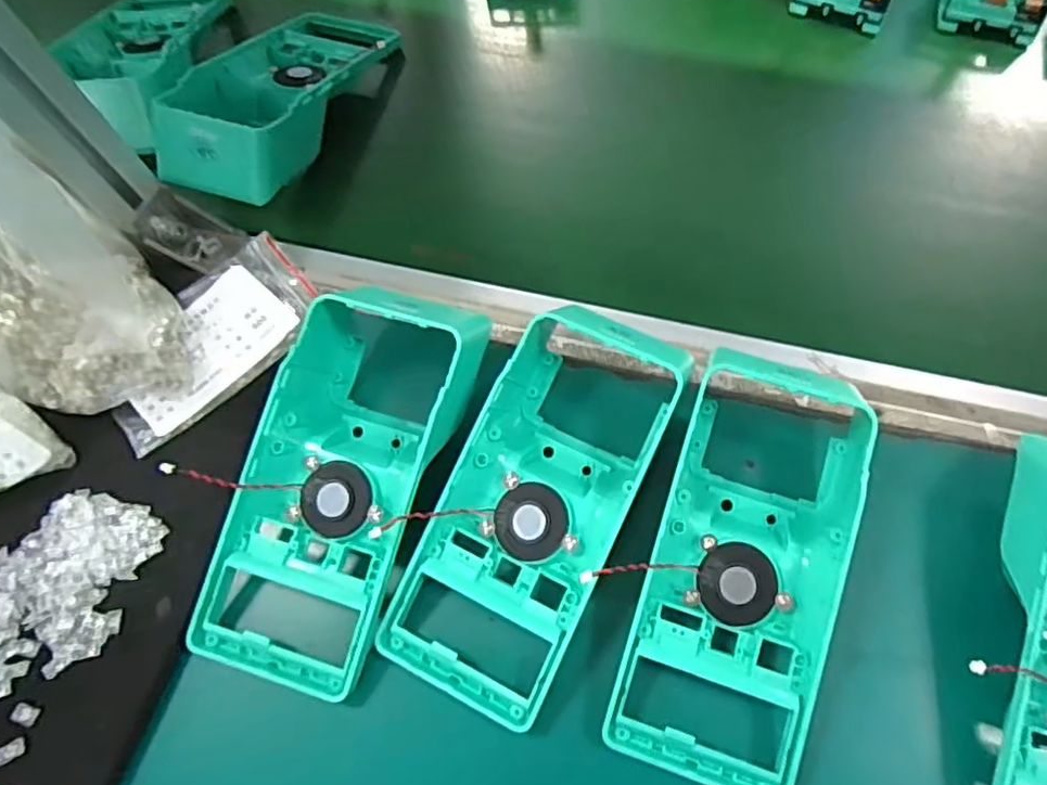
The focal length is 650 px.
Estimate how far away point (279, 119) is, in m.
0.42
